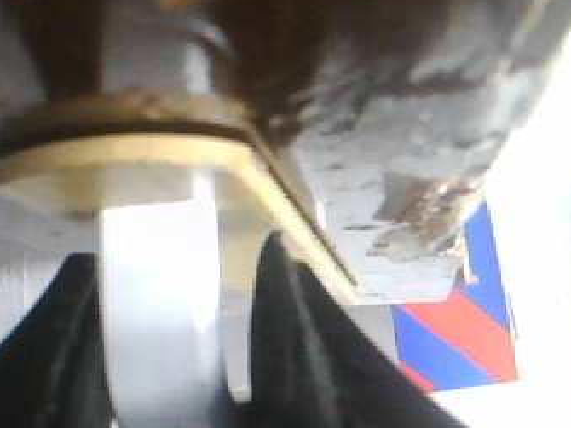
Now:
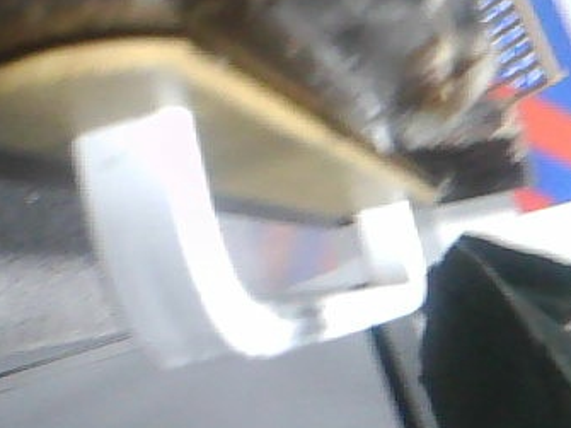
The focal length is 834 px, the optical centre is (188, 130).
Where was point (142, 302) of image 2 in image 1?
moved
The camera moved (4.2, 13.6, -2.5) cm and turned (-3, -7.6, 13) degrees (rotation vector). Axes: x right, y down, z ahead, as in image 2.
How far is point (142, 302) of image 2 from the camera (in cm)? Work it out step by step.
In image 1: it moved, so can't triangulate
Estimated depth ≈ 9.6 cm
